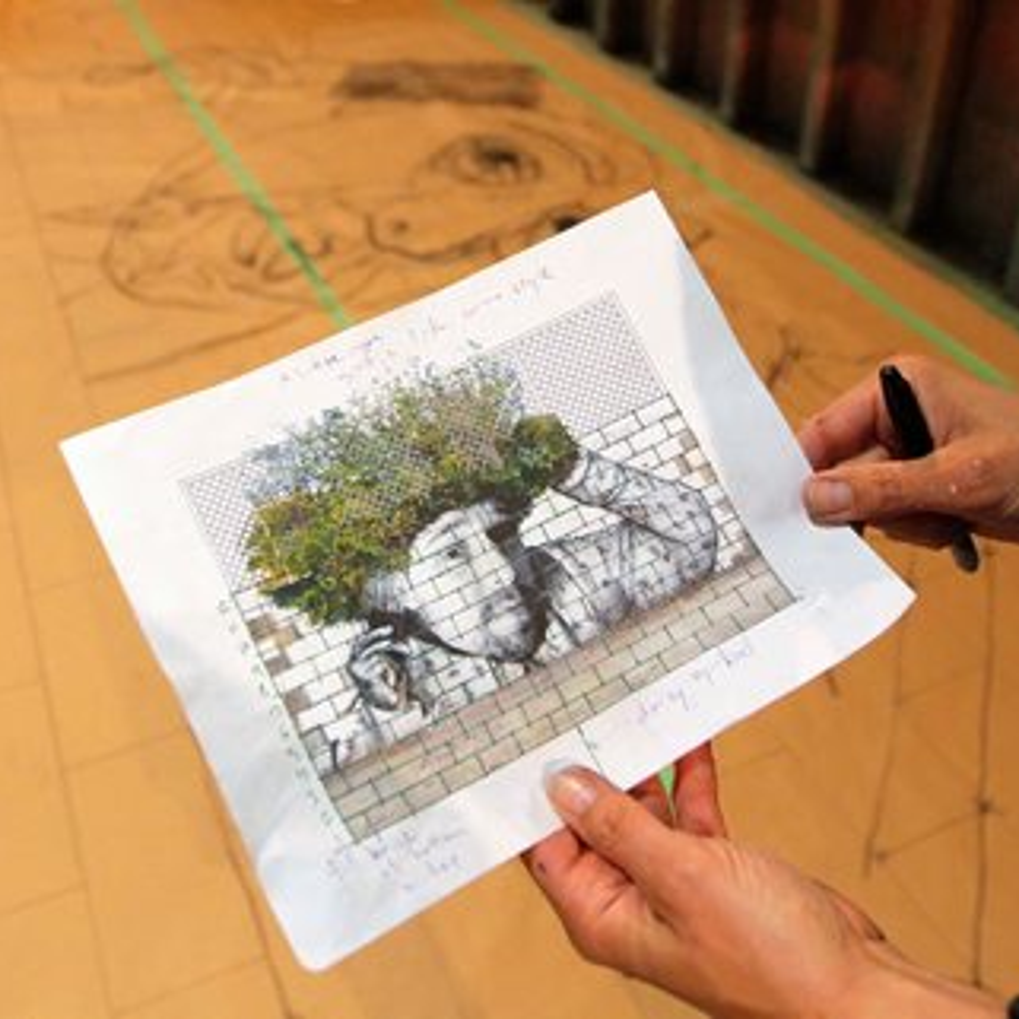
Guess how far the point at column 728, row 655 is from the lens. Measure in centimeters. Approx. 67.1 cm
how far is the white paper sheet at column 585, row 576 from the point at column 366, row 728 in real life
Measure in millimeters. Approx. 108 mm
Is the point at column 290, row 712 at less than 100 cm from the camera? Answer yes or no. Yes
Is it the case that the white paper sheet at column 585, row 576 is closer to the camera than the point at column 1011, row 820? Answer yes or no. Yes
